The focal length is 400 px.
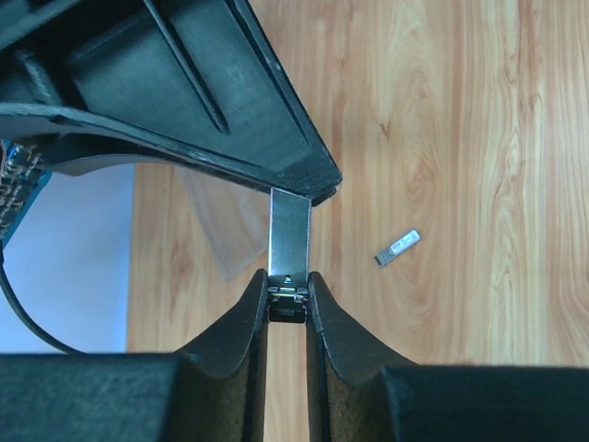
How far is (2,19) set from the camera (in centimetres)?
10.6

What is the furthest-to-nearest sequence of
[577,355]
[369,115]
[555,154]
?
[369,115] → [555,154] → [577,355]

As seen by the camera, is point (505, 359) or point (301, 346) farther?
point (301, 346)

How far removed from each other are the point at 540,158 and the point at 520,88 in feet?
0.228

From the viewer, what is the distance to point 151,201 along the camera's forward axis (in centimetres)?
70.4

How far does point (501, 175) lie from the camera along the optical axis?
14.92 inches

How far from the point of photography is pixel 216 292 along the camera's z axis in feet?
1.935

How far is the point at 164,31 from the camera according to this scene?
116 millimetres

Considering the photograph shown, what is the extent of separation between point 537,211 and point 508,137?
2.93 inches

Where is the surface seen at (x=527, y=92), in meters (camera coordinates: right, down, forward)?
(0.216, -0.119, 0.372)

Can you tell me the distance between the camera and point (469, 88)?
0.402 m

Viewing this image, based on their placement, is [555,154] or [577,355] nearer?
[577,355]

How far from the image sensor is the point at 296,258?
0.133 m

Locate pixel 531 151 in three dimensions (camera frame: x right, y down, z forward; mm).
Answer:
(217, -64, 366)

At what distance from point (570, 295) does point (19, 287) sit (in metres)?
0.712

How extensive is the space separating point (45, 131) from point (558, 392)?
0.464ft

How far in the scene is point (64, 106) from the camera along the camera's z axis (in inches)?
4.41

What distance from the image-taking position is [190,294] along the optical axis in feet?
2.047

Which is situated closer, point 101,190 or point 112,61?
point 112,61

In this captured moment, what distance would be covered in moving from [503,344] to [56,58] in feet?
1.301

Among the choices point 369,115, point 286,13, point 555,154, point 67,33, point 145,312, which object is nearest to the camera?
point 67,33

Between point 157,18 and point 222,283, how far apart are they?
0.496 m

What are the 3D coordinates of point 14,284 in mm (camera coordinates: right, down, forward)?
(-428, 97, 600)
